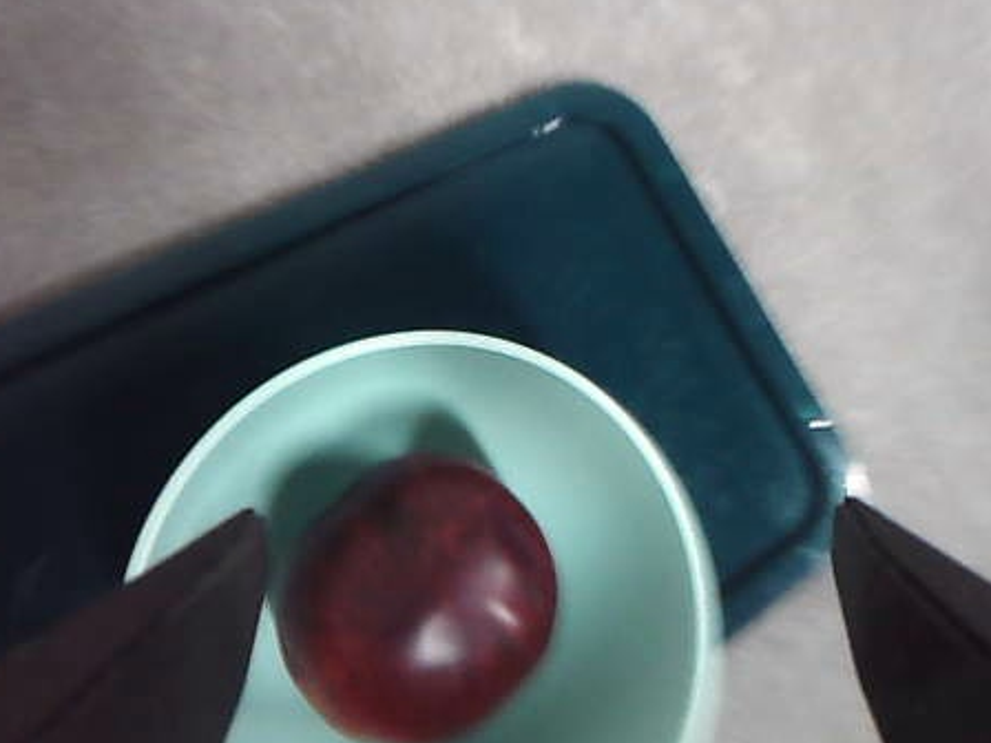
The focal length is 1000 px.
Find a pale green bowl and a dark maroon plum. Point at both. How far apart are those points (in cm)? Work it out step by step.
Pale green bowl: pixel (651, 489), depth ≈ 23.0 cm
Dark maroon plum: pixel (419, 598), depth ≈ 21.3 cm
Gap in the image plane ≈ 5.5 cm
Depth gap = 23.0 − 21.3 = 1.7 cm
Straight-line distance = √(gap in the image plane² + depth gap²) = √(5.5² + 1.7²) = 5.8 cm
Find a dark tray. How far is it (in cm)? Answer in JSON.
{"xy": [602, 244], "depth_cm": 30.3}
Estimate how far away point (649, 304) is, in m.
0.303
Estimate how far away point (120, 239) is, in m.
0.258
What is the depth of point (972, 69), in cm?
37.9
